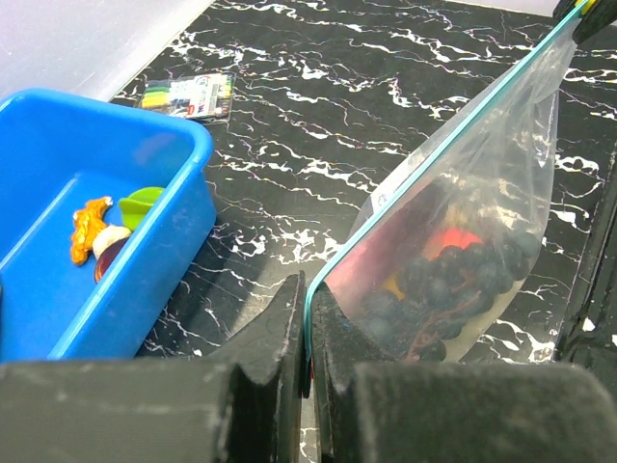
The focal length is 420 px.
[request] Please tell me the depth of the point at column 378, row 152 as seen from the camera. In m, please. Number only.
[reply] 0.531
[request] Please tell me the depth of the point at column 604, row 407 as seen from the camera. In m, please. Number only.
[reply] 0.031
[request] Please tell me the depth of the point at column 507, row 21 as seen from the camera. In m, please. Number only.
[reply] 0.626
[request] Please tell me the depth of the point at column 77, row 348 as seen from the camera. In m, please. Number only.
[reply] 0.322
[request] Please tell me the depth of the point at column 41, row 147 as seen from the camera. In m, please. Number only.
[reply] 0.543
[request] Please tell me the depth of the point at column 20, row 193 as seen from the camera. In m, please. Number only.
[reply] 0.532
